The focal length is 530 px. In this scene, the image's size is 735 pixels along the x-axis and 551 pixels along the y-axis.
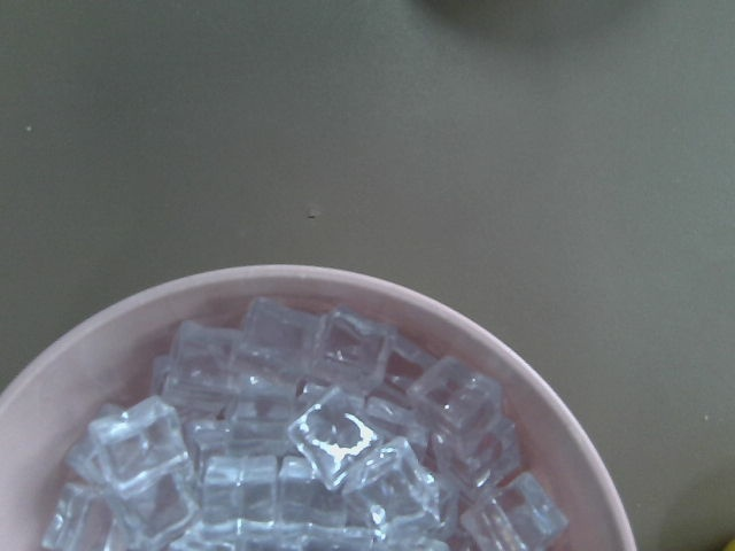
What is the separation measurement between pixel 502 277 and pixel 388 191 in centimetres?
6.7

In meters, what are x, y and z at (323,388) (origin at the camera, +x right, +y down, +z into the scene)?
(-0.015, 0.037, 0.173)

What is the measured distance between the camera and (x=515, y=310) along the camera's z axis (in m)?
0.25

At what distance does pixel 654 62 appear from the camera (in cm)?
25.2

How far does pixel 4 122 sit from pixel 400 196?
194 mm

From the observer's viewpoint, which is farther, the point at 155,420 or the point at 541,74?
the point at 541,74

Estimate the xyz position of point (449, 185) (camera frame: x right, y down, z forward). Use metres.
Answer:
(0.038, -0.042, 0.250)

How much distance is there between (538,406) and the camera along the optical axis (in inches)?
6.54

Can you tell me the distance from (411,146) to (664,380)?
0.521ft

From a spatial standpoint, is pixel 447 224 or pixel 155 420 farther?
pixel 447 224

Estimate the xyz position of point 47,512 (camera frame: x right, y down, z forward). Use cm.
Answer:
(-10.8, 8.1, 17.8)

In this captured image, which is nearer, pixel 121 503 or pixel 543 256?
pixel 121 503

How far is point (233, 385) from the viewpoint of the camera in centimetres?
17.5

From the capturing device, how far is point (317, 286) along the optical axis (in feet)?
0.51

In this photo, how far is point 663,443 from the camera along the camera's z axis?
0.24 m

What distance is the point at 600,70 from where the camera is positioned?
25.2 centimetres

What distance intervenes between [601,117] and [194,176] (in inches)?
7.64

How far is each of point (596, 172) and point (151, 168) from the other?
0.21m

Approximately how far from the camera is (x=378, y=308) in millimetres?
160

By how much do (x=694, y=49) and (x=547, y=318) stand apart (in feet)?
0.48

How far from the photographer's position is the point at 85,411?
0.582ft
